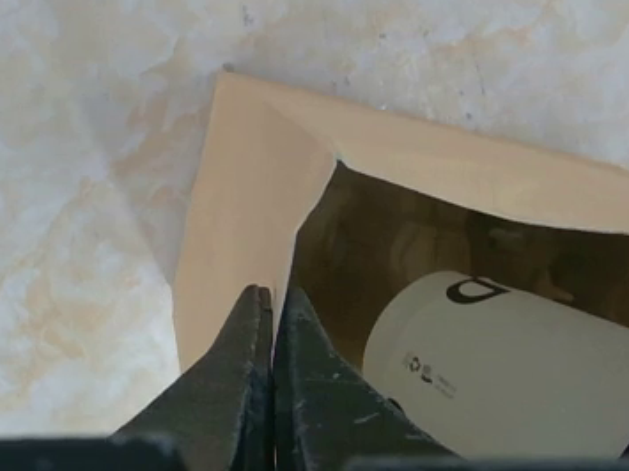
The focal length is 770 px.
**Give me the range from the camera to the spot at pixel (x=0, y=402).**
36.8 centimeters

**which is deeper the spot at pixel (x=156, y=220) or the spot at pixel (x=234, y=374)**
the spot at pixel (x=156, y=220)

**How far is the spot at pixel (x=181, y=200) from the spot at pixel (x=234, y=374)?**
27.8 centimeters

